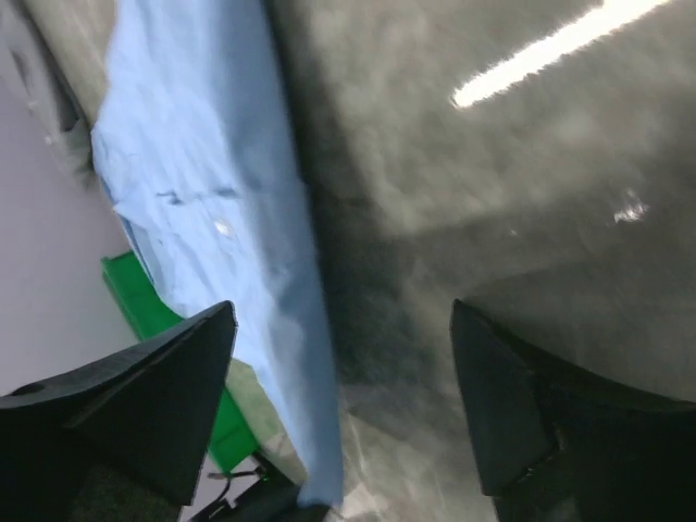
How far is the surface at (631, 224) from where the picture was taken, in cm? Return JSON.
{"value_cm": 9.1}
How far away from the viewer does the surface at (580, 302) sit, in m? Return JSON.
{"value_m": 0.109}
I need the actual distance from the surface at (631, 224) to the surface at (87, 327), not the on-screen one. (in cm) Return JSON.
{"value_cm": 86.8}
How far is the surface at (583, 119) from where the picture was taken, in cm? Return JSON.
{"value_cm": 8.9}
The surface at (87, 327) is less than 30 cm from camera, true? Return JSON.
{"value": false}
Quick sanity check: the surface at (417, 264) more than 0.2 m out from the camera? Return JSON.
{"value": false}
